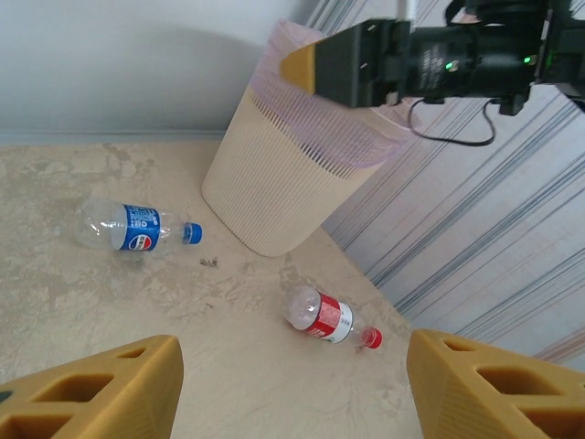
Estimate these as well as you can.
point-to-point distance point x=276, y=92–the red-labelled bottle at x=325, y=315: 304mm
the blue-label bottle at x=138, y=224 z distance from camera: 432mm
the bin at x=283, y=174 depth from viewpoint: 489mm
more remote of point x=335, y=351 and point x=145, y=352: point x=335, y=351
